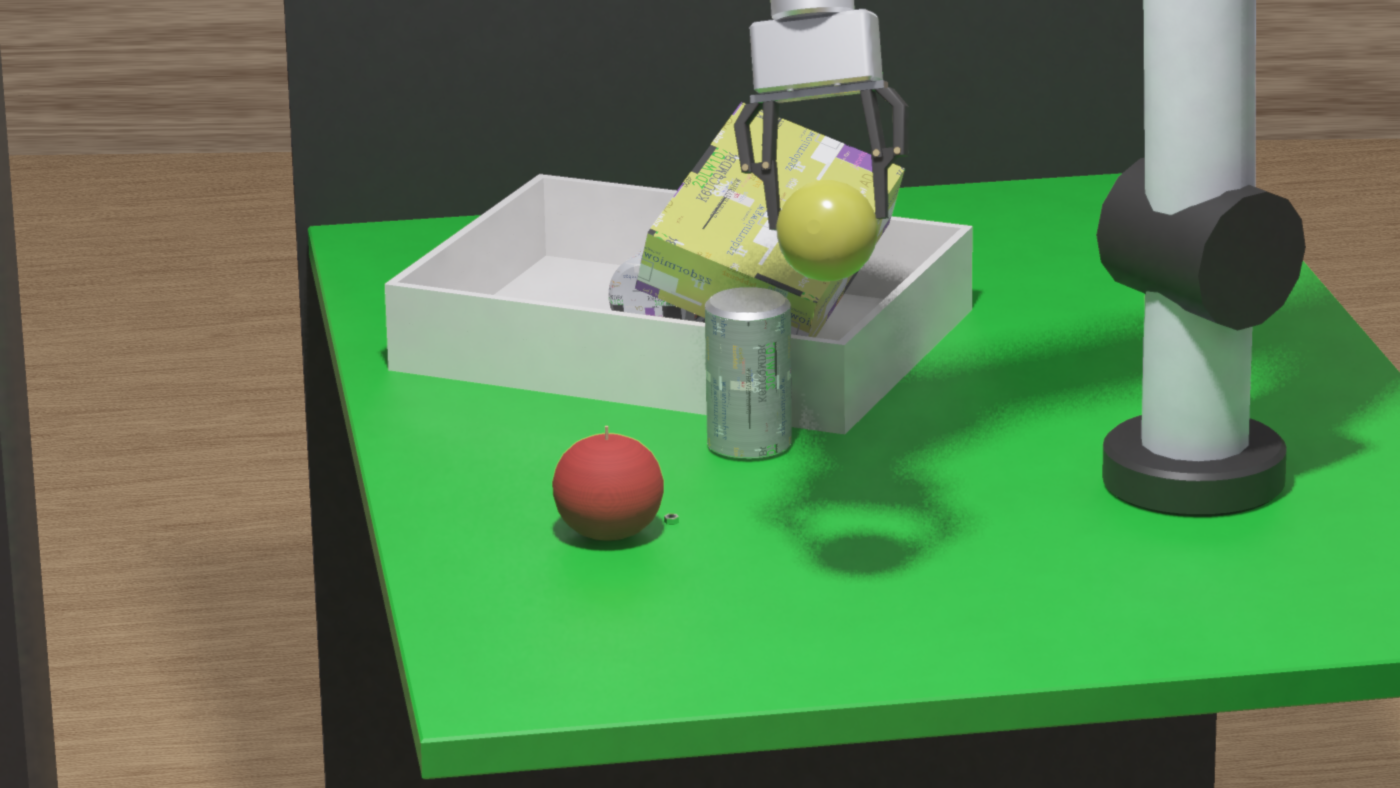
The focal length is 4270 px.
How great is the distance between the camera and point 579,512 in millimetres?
3132

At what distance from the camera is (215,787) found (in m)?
4.787

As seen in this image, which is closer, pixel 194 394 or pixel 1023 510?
pixel 1023 510

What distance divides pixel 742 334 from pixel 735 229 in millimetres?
156

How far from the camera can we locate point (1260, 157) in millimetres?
6816

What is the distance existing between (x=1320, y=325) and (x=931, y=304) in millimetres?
332

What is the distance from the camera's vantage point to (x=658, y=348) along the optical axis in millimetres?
3394

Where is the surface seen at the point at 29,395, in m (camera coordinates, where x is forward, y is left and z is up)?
(5.924, 0.930, -0.002)

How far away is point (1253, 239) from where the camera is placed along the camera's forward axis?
313.0 centimetres

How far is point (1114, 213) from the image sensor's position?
317.9 cm

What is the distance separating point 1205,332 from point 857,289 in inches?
21.05

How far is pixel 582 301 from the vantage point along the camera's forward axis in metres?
3.638

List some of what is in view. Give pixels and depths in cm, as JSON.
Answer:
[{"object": "can", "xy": [748, 373], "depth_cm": 327.5}]

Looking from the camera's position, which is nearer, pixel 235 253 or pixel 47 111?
pixel 235 253

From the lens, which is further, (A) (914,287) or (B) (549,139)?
(B) (549,139)

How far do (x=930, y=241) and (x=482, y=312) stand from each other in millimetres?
404

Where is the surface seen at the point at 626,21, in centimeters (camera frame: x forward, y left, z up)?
(381.7, 6.6, 33.3)

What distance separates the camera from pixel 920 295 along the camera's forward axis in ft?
11.425
